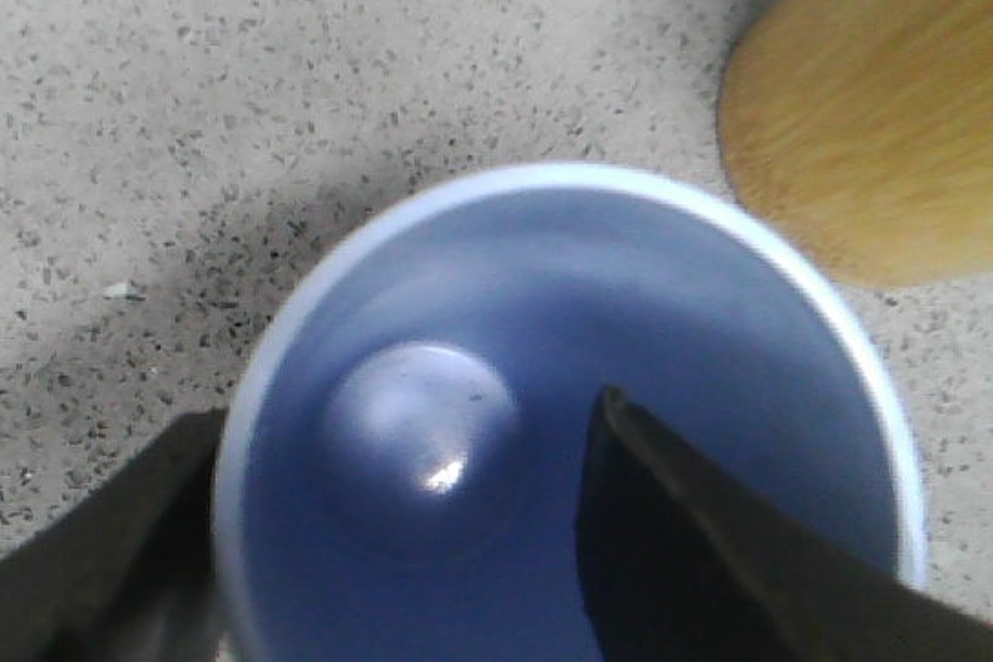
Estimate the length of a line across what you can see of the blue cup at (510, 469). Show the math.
Physical size: about 7.6 cm
Endpoints: (231, 612), (840, 302)
Apparent size = sqrt((840 - 231)^2 + (612 - 302)^2) = 683 px
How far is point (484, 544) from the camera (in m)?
0.17
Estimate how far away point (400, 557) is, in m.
0.17
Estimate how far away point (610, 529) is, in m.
0.11
